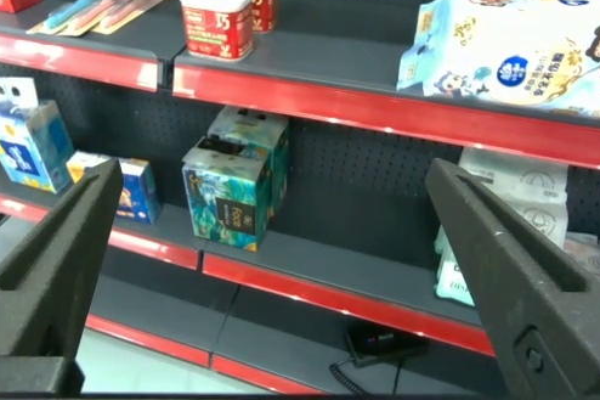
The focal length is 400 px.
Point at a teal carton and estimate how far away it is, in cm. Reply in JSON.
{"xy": [232, 193], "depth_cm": 66.1}
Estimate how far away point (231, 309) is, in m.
1.014
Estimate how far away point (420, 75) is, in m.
0.445
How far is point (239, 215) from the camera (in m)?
0.693
